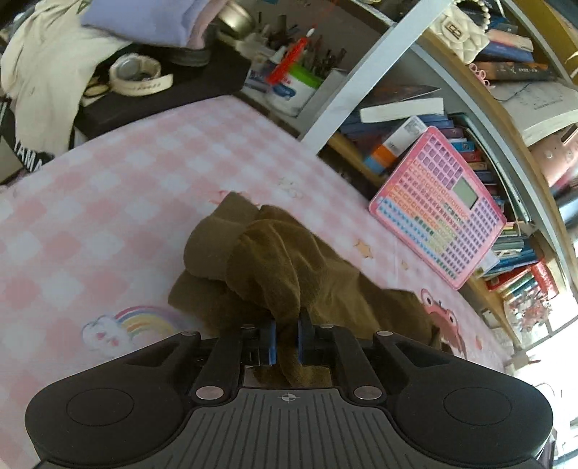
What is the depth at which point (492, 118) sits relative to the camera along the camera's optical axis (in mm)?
342

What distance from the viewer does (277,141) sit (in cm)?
44.5

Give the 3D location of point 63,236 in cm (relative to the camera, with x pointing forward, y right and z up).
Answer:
(15.5, -17.6, 0.9)

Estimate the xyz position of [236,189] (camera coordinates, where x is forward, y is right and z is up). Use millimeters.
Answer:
(309, -64, 70)

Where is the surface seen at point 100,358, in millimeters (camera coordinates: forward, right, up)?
(134, -124, -72)

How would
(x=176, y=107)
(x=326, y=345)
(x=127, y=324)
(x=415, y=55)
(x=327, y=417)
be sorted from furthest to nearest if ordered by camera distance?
(x=415, y=55) > (x=176, y=107) > (x=127, y=324) > (x=326, y=345) > (x=327, y=417)

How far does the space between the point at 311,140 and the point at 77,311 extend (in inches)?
17.93

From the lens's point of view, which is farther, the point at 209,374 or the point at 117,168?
the point at 117,168

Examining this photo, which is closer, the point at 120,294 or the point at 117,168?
the point at 120,294

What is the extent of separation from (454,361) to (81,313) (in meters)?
0.207

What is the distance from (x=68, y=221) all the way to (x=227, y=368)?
19.4 centimetres

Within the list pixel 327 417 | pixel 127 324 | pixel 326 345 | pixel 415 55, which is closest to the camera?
pixel 327 417

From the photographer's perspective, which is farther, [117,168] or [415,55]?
[415,55]

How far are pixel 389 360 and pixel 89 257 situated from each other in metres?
0.205

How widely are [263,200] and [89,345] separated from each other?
0.252 metres

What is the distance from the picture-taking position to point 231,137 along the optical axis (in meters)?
0.367

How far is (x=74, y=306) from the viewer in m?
0.139

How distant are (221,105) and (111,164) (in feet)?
0.843

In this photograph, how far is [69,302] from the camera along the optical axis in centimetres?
13.8

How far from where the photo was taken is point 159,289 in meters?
0.190

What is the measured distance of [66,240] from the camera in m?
0.156

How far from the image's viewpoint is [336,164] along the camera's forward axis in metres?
0.508

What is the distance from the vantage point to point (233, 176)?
12.57 inches
